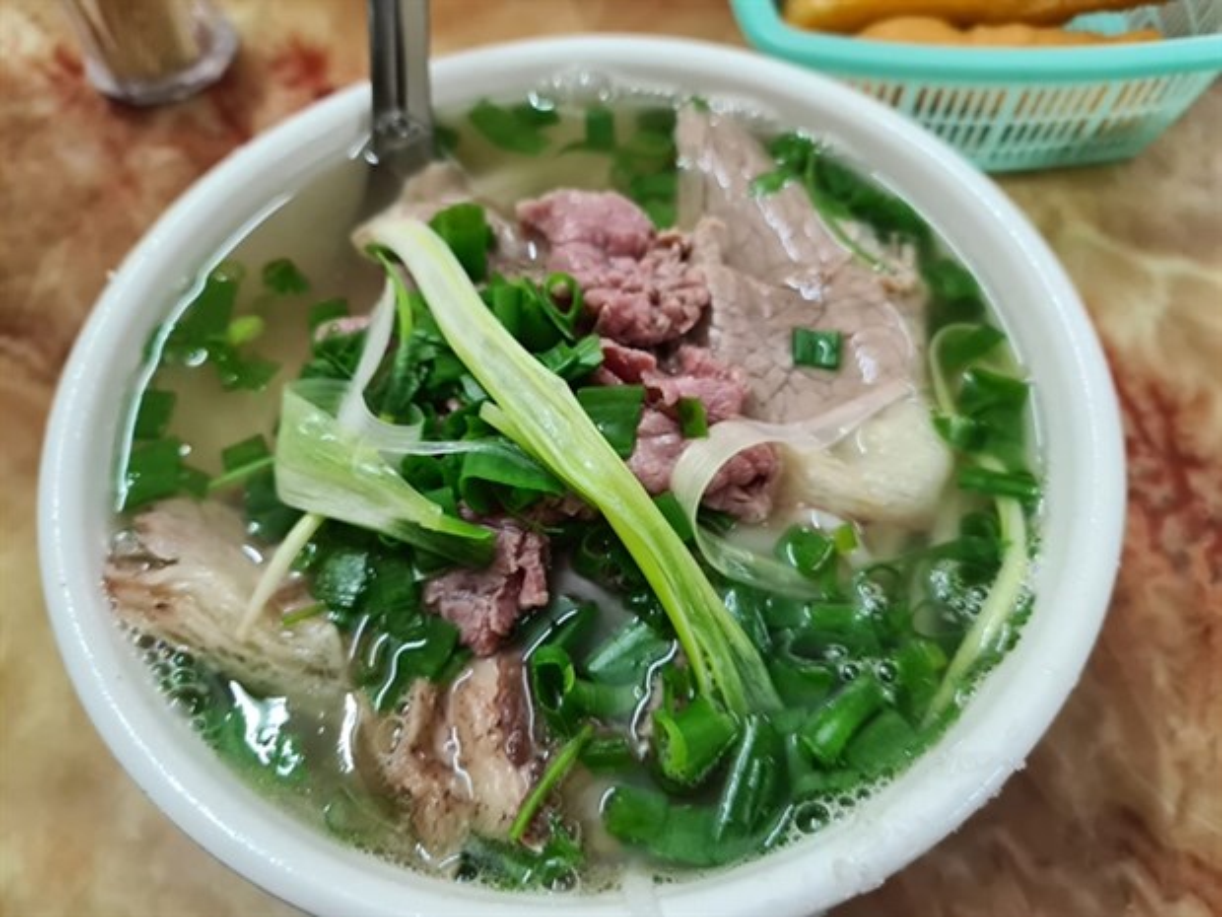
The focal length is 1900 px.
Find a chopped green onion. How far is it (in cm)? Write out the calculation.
Location: (584, 466)
Edges: (391, 217), (769, 706)
Span in the image = √((769 − 391)² + (706 − 217)²) = 618 px
Actual span ≈ 9.8 cm
Depth = focal length × actual span ÷ span in the image = 1900 × 9.8 ÷ 618 = 30.1 cm
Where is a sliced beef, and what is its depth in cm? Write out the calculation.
Location: (814, 294)
Edges: (688, 109), (917, 523)
Span in the image = √((917 − 688)² + (523 − 109)²) = 473 px
Actual span ≈ 8.5 cm
Depth = focal length × actual span ÷ span in the image = 1900 × 8.5 ÷ 473 = 34.1 cm
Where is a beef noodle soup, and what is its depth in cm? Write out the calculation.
Location: (578, 499)
Edges: (113, 563), (1027, 436)
Span in the image = √((1027 − 113)² + (563 − 436)²) = 923 px
Actual span ≈ 15.3 cm
Depth = focal length × actual span ÷ span in the image = 1900 × 15.3 ÷ 923 = 31.5 cm
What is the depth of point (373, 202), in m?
0.37
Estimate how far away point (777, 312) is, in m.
0.34
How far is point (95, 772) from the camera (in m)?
0.33
